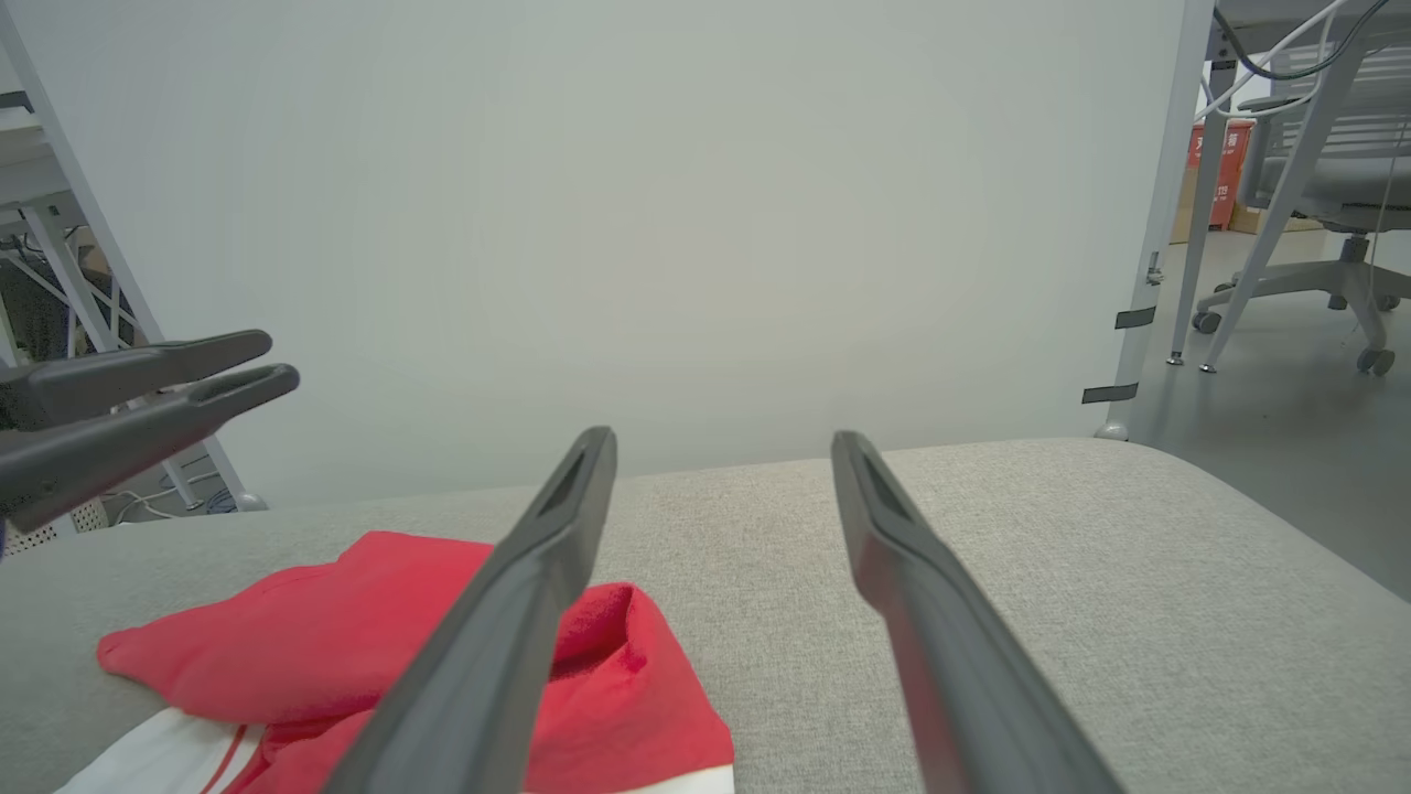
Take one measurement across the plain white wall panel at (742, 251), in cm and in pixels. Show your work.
Physical size ≈ 119.6 cm
Opposite edges: (121, 251), (1145, 251)
Size in pixels = 1145 − 121 = 1024 px
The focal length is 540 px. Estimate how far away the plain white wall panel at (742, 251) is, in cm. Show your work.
Depth = focal length × physical size ÷ size in pixels = 540 × 119.6 ÷ 1024 = 63.1 cm
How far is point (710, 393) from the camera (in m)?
0.67
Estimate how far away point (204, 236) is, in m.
0.61
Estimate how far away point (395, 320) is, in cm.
64.5
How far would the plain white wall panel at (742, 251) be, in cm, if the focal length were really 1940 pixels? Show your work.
Depth = focal length × physical size ÷ size in pixels = 1940 × 119.6 ÷ 1024 = 226.6 cm
